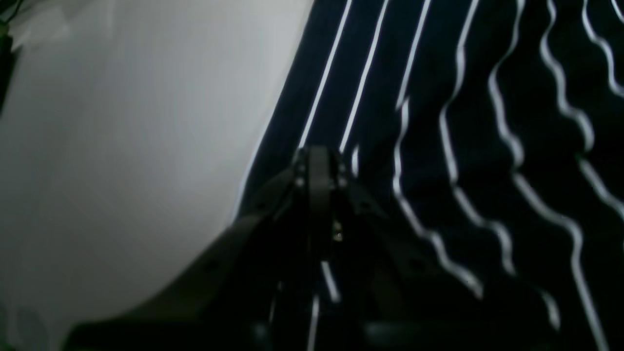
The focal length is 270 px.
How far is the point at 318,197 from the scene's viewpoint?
95 mm

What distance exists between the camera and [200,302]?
52mm

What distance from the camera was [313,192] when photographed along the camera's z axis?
95 mm

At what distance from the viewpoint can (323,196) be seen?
0.312ft

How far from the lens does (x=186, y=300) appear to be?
0.053 metres
